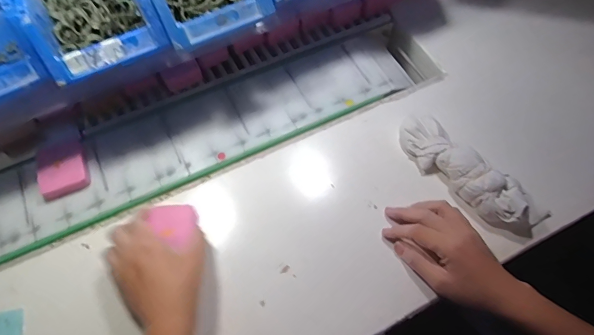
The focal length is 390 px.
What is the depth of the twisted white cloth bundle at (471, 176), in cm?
48.8
